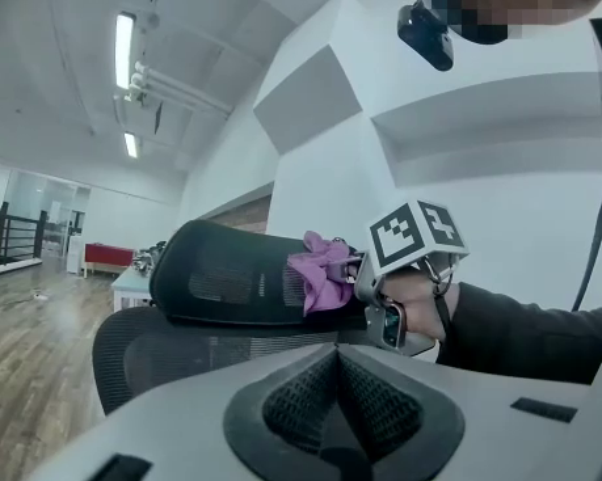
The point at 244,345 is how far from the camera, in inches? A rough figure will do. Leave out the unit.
11

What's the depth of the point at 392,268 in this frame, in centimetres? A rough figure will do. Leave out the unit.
18

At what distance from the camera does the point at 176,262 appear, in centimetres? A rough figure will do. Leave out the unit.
25

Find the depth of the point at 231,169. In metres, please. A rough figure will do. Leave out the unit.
1.60

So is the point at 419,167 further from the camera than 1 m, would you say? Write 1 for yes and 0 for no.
0

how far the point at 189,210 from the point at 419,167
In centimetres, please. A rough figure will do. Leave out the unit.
330

